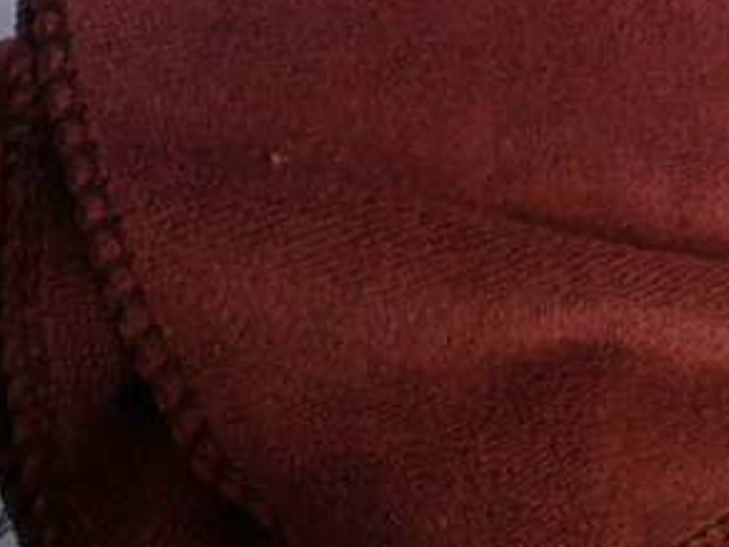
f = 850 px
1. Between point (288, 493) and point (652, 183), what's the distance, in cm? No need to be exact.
The distance is about 8 cm.
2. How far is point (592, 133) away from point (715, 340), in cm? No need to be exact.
Just about 4 cm.
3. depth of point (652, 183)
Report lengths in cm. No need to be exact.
Roughly 14 cm from the viewpoint.
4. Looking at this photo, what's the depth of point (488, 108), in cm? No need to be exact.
I'd estimate 13 cm.
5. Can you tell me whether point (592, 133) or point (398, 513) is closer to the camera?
Point (398, 513) is nearer the lens.
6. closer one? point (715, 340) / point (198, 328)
point (198, 328)
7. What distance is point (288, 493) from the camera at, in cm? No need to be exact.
Approximately 11 cm.
